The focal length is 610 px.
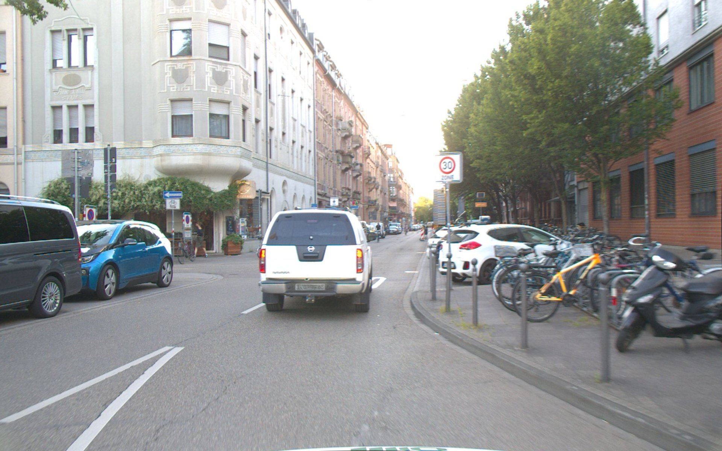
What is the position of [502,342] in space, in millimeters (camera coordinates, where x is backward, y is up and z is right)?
(-7406, -1410, 1659)

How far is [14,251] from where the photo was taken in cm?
910

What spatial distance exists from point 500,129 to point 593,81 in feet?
30.4

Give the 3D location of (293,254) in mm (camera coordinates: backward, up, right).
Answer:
(-9711, -492, -1172)

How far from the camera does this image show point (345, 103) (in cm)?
7153

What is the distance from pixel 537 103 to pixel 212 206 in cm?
1546

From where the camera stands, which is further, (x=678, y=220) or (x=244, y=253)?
(x=244, y=253)

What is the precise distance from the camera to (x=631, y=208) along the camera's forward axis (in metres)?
30.6

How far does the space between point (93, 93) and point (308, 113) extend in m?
23.2

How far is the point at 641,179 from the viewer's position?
95.6ft

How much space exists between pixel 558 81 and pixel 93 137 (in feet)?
74.4

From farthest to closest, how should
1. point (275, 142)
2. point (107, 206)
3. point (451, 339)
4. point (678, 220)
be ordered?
point (275, 142) > point (107, 206) > point (678, 220) > point (451, 339)

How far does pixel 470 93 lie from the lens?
150 feet

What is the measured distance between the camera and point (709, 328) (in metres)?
6.49

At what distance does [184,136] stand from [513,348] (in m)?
25.3

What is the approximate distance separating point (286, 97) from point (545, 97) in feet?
81.6

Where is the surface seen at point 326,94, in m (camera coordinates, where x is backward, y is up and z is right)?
(-59.56, 11.86, -3.91)

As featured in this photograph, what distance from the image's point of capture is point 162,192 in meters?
28.3

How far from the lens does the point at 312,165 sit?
51823mm

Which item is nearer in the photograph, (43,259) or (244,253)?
(43,259)

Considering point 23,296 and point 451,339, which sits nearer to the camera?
point 451,339

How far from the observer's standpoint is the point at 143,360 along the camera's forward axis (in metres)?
6.88

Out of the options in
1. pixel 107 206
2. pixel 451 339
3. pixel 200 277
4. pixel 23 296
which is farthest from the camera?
pixel 107 206
